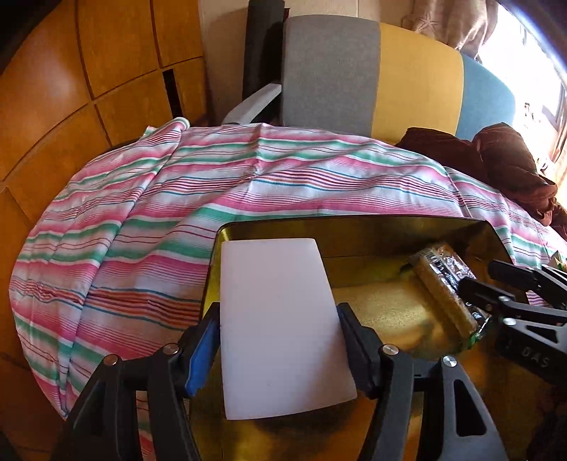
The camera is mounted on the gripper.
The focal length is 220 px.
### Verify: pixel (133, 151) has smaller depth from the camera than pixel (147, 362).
no

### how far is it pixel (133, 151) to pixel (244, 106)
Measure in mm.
335 millimetres

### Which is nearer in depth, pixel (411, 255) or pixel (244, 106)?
pixel (411, 255)

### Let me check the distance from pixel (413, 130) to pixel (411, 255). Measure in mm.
516 millimetres

